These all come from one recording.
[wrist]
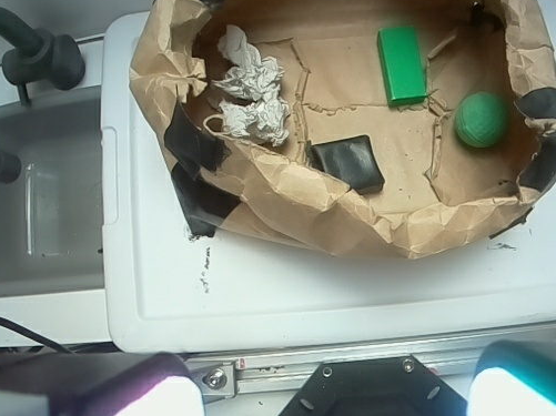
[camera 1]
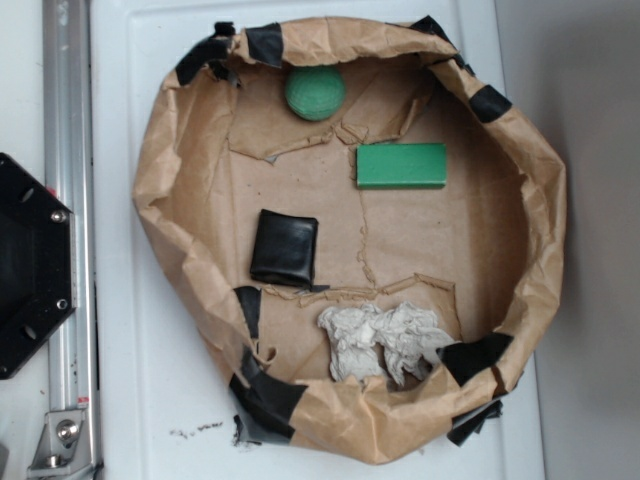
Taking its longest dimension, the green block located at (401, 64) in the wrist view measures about 6.5cm.
